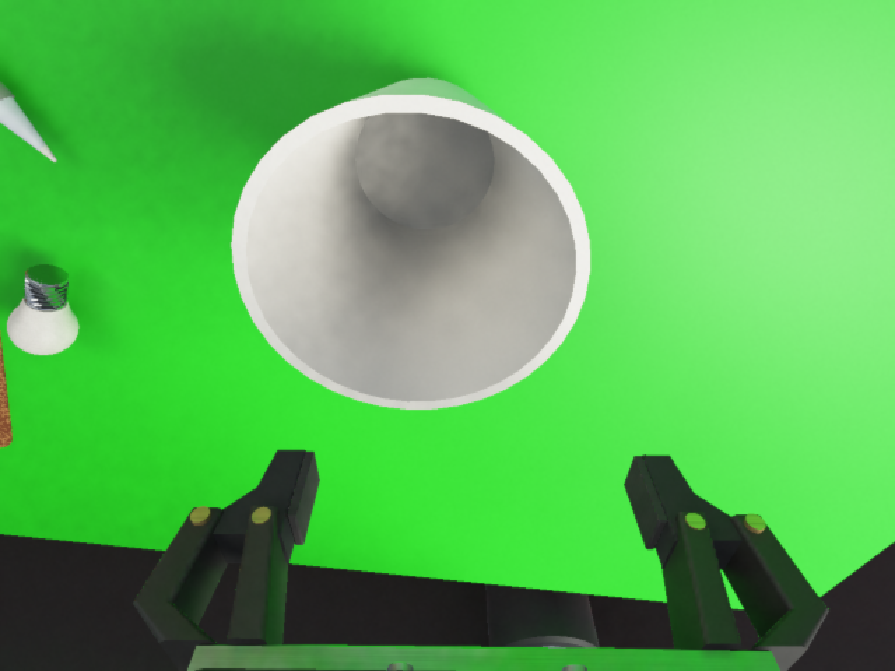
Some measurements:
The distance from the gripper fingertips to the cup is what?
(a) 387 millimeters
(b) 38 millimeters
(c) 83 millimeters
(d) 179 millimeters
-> c
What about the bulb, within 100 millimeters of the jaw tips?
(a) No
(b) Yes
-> a
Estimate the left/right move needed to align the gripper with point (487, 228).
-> 6 millimeters right.
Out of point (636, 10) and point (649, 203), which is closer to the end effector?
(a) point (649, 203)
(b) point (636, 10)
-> a
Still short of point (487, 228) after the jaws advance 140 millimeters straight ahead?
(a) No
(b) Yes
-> a
